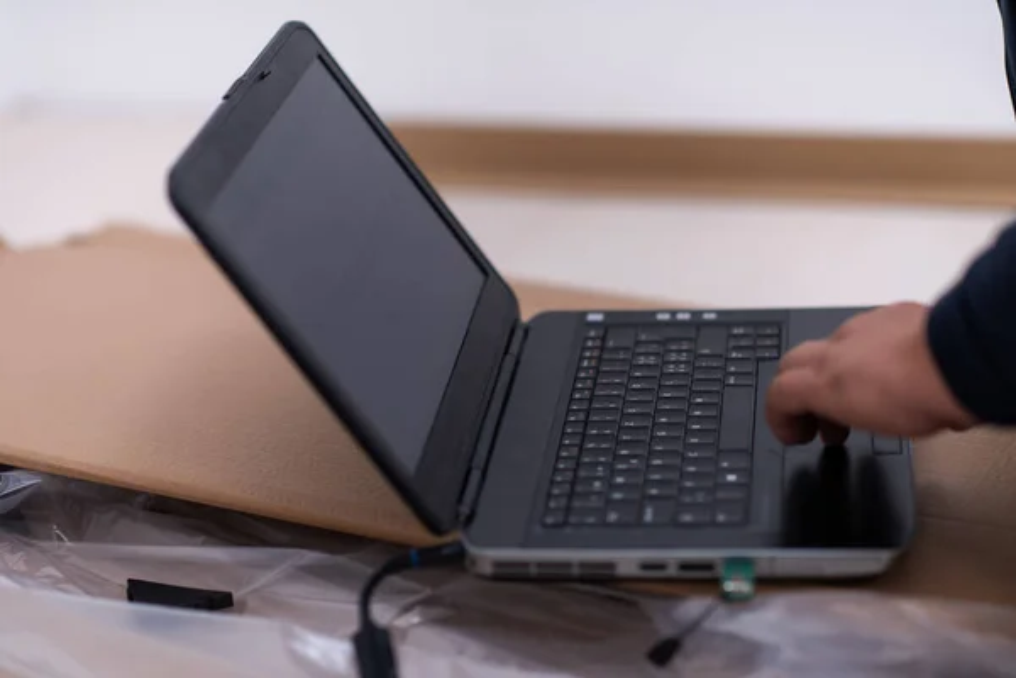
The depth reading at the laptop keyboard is 113.6 centimetres.
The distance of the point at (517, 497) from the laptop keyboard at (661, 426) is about 10.7 centimetres.
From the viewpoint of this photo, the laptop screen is 111.4 centimetres away.
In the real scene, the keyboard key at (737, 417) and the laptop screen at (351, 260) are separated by 24.7 centimetres, point to point.
